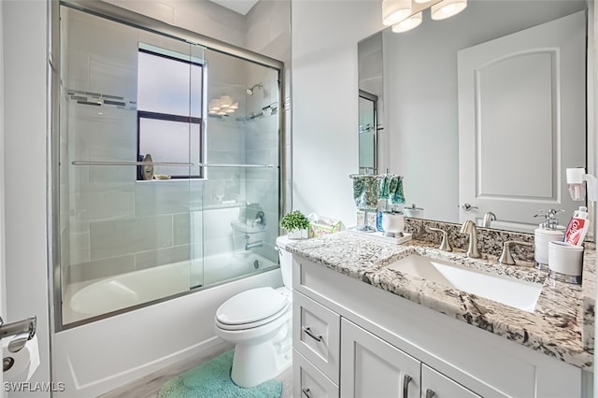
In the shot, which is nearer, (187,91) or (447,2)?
(447,2)

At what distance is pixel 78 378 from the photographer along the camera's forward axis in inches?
55.3

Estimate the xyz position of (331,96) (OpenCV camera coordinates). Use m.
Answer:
(0.21, -0.67, 1.76)

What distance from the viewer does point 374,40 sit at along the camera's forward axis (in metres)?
1.48

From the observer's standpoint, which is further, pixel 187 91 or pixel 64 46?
pixel 187 91

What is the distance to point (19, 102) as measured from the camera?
119cm

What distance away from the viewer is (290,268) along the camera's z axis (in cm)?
179

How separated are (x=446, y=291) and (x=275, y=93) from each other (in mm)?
2016

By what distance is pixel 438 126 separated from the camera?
4.02 feet

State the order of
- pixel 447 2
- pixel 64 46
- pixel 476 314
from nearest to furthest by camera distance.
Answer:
pixel 476 314 < pixel 447 2 < pixel 64 46

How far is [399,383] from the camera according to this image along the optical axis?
31.1 inches

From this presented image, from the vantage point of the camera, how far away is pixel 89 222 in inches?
77.9

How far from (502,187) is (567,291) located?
1.51ft

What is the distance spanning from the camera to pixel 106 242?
81.7 inches

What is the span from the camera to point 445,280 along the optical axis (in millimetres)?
1028

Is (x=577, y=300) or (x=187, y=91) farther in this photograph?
(x=187, y=91)

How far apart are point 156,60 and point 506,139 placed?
2.50m

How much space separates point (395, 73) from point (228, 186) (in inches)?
69.9

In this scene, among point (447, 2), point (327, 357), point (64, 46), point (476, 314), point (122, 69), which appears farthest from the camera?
point (122, 69)

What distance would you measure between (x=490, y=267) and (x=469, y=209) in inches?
11.4

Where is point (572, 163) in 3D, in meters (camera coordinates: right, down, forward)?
(0.91, -0.12, 0.90)

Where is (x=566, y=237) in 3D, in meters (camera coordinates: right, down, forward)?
(0.80, 0.12, 0.80)

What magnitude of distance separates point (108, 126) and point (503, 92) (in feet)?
8.07
